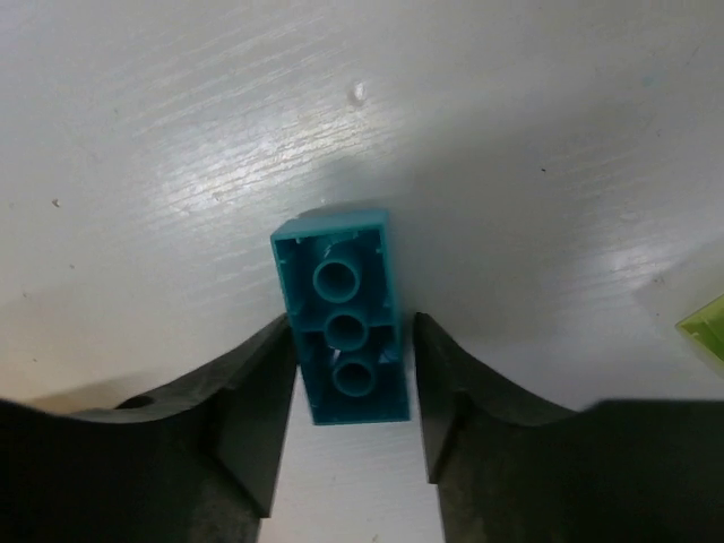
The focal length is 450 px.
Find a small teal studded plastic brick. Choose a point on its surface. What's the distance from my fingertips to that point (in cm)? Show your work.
Where the fingertips would meet: pixel (354, 325), depth ≈ 14.9 cm
Small teal studded plastic brick: pixel (333, 257), depth ≈ 12.0 cm
Forward = object depth - fingertip depth = 12.0 - 14.9 = -2.9 cm
Right of the fingertips ≈ -0.5 cm
Down from the fingertips ≈ -2.2 cm
Straight-line distance = √(forward² + right² + down²) = √((-2.9)² + (-0.5)² + (-2.2)²) = 3.7 cm
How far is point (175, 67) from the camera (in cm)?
13.0
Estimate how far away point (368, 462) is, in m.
0.17
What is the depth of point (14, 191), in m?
0.15
